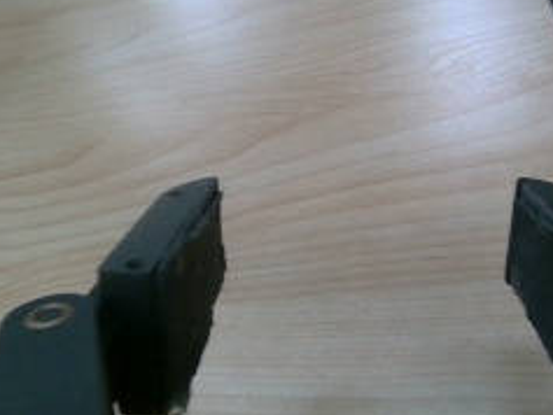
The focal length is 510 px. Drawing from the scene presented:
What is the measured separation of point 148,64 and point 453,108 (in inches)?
6.48

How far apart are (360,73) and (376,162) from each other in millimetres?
55

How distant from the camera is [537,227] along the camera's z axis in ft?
0.267

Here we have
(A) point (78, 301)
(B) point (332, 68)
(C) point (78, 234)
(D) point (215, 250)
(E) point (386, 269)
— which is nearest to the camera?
(A) point (78, 301)

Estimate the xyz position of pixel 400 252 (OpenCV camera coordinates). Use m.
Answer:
(0.036, 0.013, 0.146)

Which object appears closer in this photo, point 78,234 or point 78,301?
point 78,301

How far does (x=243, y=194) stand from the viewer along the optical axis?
0.599ft

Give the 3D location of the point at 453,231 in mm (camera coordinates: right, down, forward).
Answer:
(52, 7, 145)

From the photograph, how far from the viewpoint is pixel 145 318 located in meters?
0.073

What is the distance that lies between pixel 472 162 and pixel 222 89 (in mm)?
120

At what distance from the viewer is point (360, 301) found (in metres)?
0.140

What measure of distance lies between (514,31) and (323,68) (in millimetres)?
81

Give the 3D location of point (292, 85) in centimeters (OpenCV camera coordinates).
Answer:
(0.8, -5.3, 21.8)

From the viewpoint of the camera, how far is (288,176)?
182 millimetres

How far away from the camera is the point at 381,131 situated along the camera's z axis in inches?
7.16

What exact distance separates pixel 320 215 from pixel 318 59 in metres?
0.093

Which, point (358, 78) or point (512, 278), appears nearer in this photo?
point (512, 278)

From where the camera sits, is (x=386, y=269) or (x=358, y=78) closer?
(x=386, y=269)

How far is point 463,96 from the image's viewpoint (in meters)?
0.181

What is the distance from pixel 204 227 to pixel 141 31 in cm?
24.7

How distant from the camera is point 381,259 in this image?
146 millimetres

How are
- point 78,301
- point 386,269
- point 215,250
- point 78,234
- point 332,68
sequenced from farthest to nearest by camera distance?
point 332,68 → point 78,234 → point 386,269 → point 215,250 → point 78,301

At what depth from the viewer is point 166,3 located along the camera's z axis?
0.318 meters
